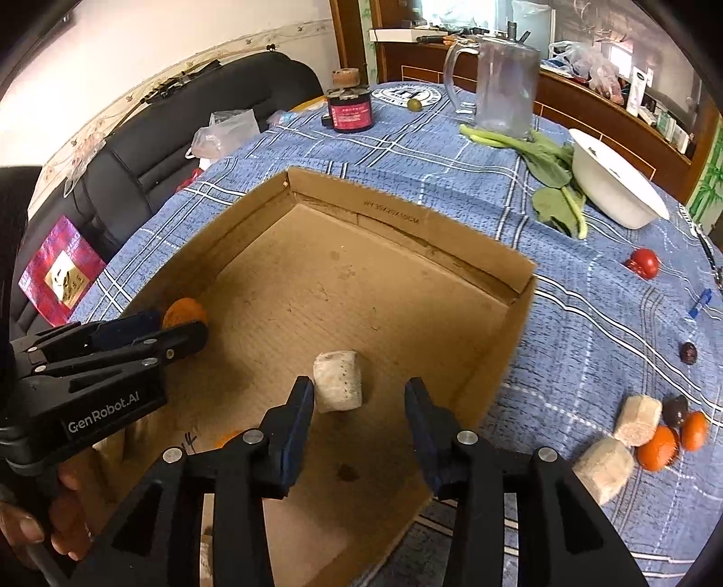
[request] pale cut chunk visible? (yes/no)
[reply] yes
[request] Depth check: which is nearer the camera, pixel (275, 140) or pixel (223, 325)?
[reply] pixel (223, 325)
[request] Is the dark jar or pixel (307, 534) the nearer one?
[reply] pixel (307, 534)
